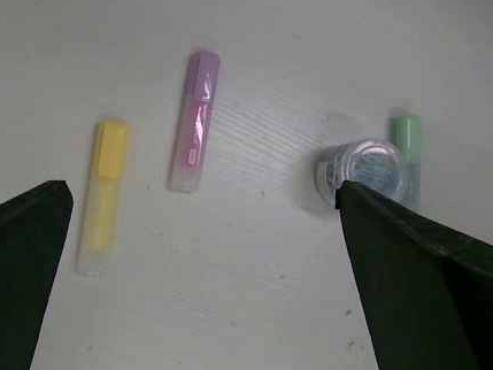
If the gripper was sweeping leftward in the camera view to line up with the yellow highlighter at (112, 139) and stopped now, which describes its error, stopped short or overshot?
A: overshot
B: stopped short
B

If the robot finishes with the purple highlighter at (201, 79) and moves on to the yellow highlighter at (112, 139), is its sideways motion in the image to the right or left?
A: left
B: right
A

